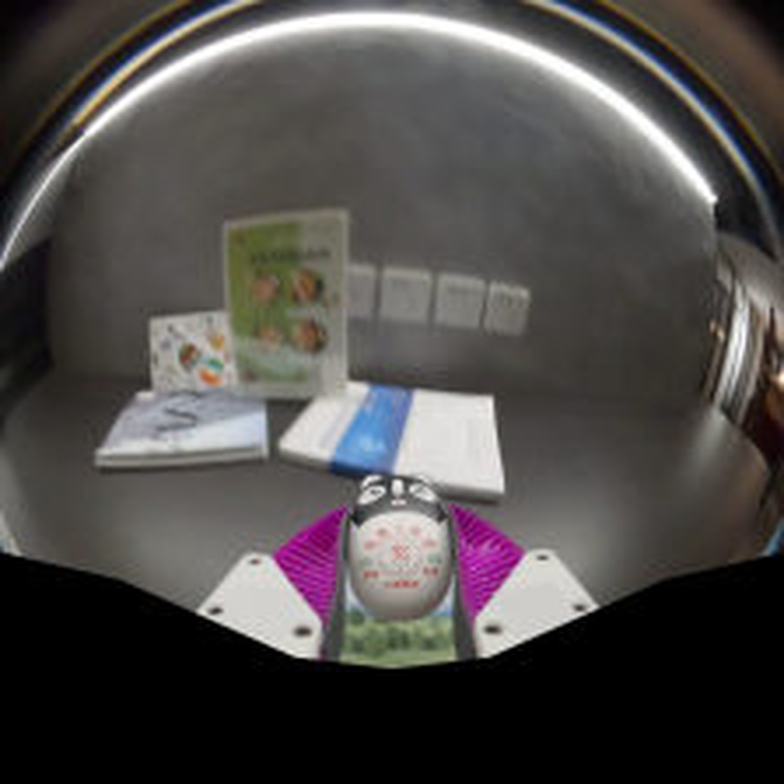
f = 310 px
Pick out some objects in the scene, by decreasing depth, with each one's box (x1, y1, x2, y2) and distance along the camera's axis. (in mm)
- white wall socket: [483, 284, 532, 336], 553 mm
- white wall socket: [434, 273, 486, 329], 546 mm
- white wall socket: [382, 266, 434, 322], 535 mm
- white wall socket: [346, 266, 378, 318], 524 mm
- white patterned card: [150, 312, 238, 392], 507 mm
- white and blue book: [280, 382, 504, 500], 442 mm
- green and white booklet: [224, 210, 350, 399], 439 mm
- white notebook: [94, 388, 270, 469], 407 mm
- green and white booklet: [340, 581, 458, 668], 188 mm

